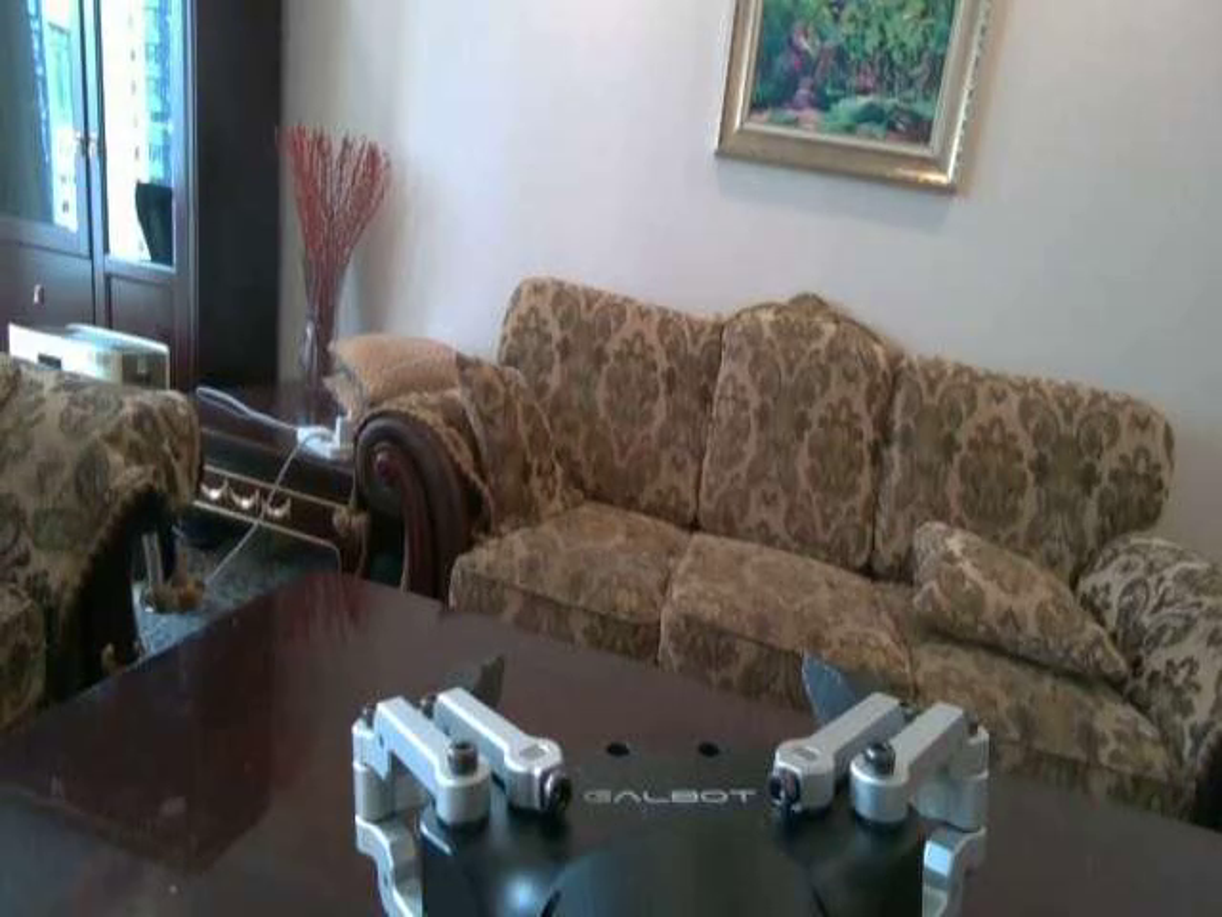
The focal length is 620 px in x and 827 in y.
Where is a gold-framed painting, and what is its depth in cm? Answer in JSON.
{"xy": [860, 86], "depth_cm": 207.1}
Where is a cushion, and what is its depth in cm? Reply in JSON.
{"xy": [804, 383], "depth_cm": 194.8}
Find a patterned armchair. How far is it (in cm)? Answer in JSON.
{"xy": [100, 459], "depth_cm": 115.4}
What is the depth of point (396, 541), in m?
1.697
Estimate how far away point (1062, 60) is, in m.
1.945
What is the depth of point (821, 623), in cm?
143.7
